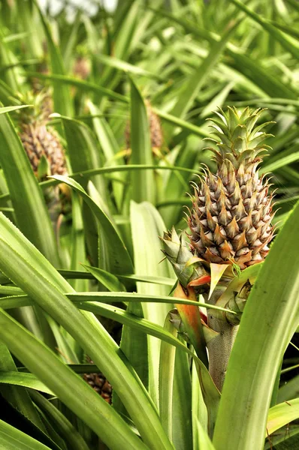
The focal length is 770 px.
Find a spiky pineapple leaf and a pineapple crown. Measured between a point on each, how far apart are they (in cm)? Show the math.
Spiky pineapple leaf: at (107, 229), depth ≈ 113.8 cm
Pineapple crown: at (238, 136), depth ≈ 92.9 cm
Gap across the image ≈ 20.2 cm
Depth gap = 113.8 - 92.9 = 20.9 cm
Straight-line distance = √(gap across the image² + depth gap²) = √(20.2² + 20.9²) = 29.1 cm
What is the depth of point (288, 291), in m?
0.797
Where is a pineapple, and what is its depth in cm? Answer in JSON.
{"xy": [225, 231], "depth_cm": 91.5}
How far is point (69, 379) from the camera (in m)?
0.843
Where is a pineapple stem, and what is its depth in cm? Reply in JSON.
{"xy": [219, 343], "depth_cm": 92.9}
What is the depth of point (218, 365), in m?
0.934
